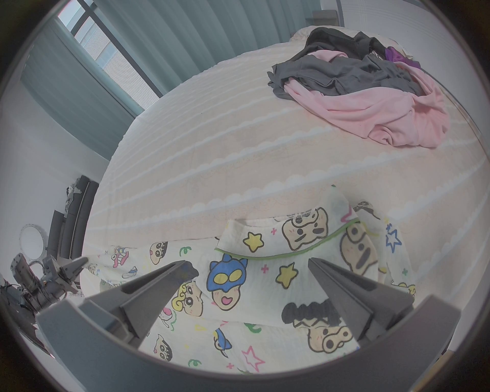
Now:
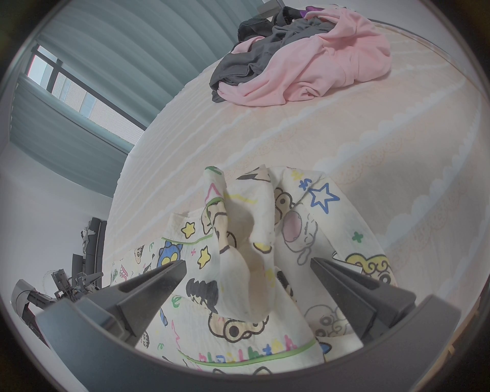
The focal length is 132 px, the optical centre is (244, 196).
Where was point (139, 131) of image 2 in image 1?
[152, 94]
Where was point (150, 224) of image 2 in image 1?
[177, 215]
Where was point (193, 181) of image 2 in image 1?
[258, 183]
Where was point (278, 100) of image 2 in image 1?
[361, 133]
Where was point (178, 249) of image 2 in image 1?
[242, 265]
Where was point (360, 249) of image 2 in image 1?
[405, 280]
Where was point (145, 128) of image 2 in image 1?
[159, 92]
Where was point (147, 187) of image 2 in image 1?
[169, 164]
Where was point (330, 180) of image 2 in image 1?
[398, 228]
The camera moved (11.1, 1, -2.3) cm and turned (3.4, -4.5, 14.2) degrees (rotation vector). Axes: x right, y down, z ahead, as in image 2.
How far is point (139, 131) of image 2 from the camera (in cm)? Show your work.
Match in image 1: (152, 94)
Lens distortion: too large to triangulate
Depth ≈ 128.1 cm
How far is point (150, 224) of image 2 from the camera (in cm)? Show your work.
Match in image 1: (177, 215)
Lens distortion: too large to triangulate
Depth ≈ 23.6 cm
